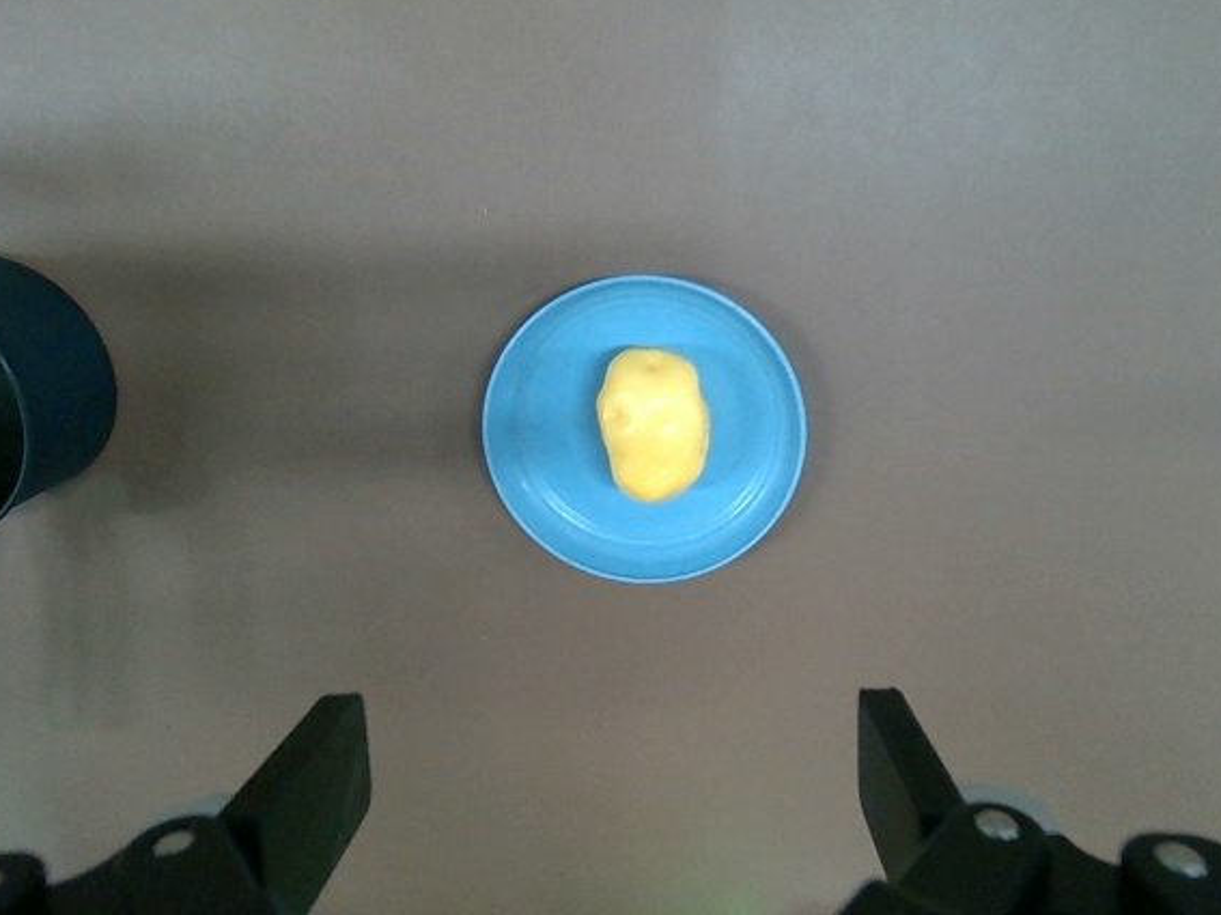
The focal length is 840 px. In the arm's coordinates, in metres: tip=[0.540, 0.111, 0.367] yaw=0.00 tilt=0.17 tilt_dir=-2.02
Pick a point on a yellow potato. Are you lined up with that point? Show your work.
Yellow potato: at (651, 407)
Where the gripper would land: (686, 345)
Offset right in the picture: about -0.018 m
Offset up in the picture: about -0.026 m
Picture right, in the arm's axes = (cos(yaw), sin(yaw)) = (cos(0.00), sin(0.00)) = (1.000, 0.000)
Picture up, in the arm's axes = (-sin(yaw), cos(yaw)) = (0.000, 1.000)
Move = offset right * picture right + offset up * picture up = -0.018 * (1.000, 0.000) + (-0.026) * (0.000, 1.000) = (-0.018, -0.026) m
New position = tip + move = (0.540, 0.111) + (-0.018, -0.026) = (0.522, 0.085) m
Length of the move = sqrt((-0.018)^2 + (-0.026)^2) = 0.032 m
Lined up (within 0.02 m)? 0.032 >= 0.02, so no
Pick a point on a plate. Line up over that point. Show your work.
Plate: at (541, 435)
Where the gripper would land: (686, 345)
Offset right in the picture: about -0.092 m
Offset up in the picture: about -0.058 m
Picture right, in the arm's axes = (cos(yaw), sin(yaw)) = (cos(0.00), sin(0.00)) = (1.000, 0.000)
Picture up, in the arm's axes = (-sin(yaw), cos(yaw)) = (0.000, 1.000)
Move = offset right * picture right + offset up * picture up = -0.092 * (1.000, 0.000) + (-0.058) * (0.000, 1.000) = (-0.092, -0.058) m
New position = tip + move = (0.540, 0.111) + (-0.092, -0.058) = (0.448, 0.053) m
Length of the move = sqrt((-0.092)^2 + (-0.058)^2) = 0.109 m
Lined up already (within 0.02 m)? 0.109 >= 0.02, so no
